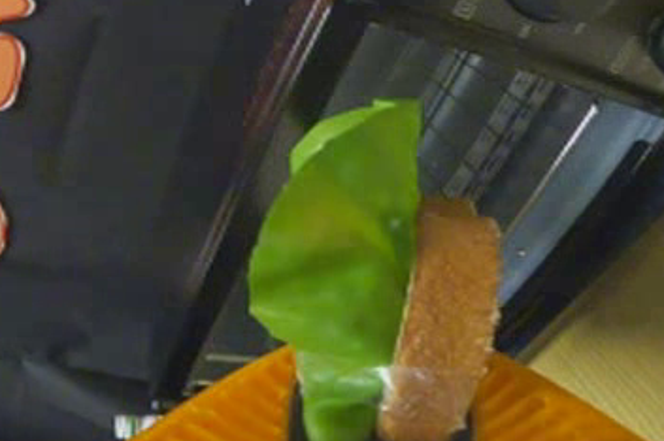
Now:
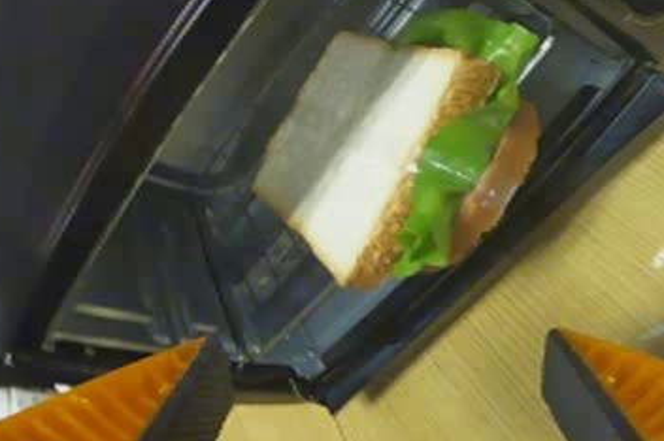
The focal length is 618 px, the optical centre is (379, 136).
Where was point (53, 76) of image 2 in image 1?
[163, 126]
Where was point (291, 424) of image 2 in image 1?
hidden
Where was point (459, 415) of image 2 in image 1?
hidden
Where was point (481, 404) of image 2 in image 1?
hidden
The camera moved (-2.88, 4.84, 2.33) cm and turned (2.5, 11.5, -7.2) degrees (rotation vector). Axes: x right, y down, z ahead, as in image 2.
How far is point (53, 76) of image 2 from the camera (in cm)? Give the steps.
Match in image 1: (163, 126)
Lens distortion: too large to triangulate
Depth ≈ 58.7 cm
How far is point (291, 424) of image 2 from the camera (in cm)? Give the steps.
Match in image 1: hidden, so can't triangulate
Depth ≈ 36.4 cm
